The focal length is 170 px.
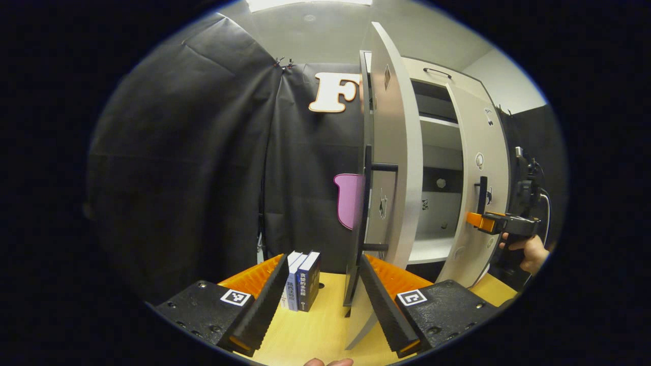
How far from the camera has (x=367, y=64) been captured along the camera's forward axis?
0.365 metres

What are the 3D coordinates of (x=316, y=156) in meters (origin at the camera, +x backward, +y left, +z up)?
(-0.681, 0.036, 0.142)

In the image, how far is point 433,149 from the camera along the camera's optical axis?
58.6cm

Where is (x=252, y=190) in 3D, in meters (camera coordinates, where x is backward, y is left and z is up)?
(-0.618, 0.296, -0.022)

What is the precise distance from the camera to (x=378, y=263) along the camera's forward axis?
4.69 inches

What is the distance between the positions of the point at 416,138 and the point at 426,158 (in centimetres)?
60.4

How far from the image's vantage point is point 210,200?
445 mm

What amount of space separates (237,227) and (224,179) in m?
0.226

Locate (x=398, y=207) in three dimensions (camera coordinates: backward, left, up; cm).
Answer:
(-13.4, -6.5, -2.2)

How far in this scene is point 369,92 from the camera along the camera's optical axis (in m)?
0.348

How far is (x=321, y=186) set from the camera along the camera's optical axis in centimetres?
68.1

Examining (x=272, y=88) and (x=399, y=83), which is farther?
(x=272, y=88)

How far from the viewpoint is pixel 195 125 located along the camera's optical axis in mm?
334

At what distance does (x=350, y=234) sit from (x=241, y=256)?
0.493m

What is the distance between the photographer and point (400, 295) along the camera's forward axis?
0.207 feet

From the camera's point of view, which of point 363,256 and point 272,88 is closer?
point 363,256

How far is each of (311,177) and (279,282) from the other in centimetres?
59.7

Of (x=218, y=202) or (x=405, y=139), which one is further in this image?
(x=218, y=202)

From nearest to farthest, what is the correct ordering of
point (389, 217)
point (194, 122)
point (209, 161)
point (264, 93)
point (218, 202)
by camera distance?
point (389, 217) < point (194, 122) < point (209, 161) < point (218, 202) < point (264, 93)

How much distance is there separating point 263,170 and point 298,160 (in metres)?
0.165

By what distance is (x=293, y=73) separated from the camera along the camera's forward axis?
696 millimetres

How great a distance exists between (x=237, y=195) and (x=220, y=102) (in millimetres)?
394

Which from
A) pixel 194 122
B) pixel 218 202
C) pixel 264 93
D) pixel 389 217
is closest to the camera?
pixel 389 217
